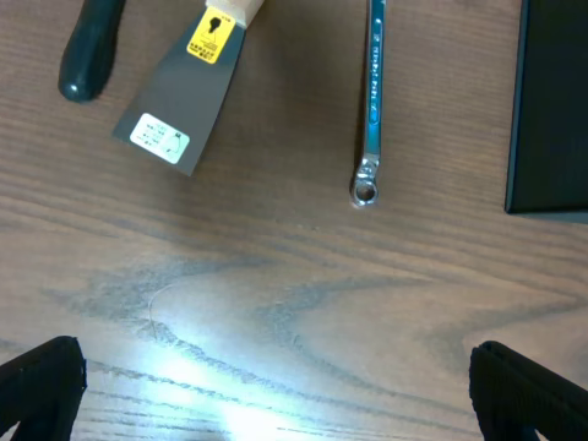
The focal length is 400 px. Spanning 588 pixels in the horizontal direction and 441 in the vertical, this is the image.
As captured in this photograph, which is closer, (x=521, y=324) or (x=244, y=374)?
(x=244, y=374)

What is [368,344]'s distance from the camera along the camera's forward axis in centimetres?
24.6

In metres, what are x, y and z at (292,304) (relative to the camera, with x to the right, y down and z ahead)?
(-0.001, 0.050, 0.239)

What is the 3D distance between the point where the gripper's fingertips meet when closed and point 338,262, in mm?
153

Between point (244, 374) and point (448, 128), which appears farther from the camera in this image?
point (448, 128)

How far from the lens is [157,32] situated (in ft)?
0.761

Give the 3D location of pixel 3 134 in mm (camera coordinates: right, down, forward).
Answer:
(-166, -49, 218)

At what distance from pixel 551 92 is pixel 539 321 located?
0.470ft

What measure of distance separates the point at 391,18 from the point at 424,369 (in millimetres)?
222

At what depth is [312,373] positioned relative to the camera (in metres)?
0.240

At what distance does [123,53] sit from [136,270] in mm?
127

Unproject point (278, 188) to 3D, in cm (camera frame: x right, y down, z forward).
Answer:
(-1.0, -2.0, 24.0)

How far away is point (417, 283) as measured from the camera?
0.251 metres

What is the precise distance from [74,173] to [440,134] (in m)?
0.224

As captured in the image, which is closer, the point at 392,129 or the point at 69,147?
the point at 69,147

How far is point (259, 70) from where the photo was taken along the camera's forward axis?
240 mm

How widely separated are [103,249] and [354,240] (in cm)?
14.8

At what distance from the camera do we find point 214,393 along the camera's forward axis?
0.231m

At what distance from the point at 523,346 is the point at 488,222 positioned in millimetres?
83

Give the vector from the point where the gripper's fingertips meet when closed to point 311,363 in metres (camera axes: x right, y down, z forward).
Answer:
(0.015, 0.052, 0.145)

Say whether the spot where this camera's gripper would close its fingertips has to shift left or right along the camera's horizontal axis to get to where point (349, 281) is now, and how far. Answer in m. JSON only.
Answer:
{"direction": "right", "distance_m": 0.038}

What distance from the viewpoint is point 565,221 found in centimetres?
25.0

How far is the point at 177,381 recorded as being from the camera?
228 millimetres

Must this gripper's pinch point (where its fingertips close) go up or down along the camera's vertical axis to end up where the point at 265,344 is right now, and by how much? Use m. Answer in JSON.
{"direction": "down", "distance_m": 0.040}

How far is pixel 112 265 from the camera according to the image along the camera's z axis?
225 mm
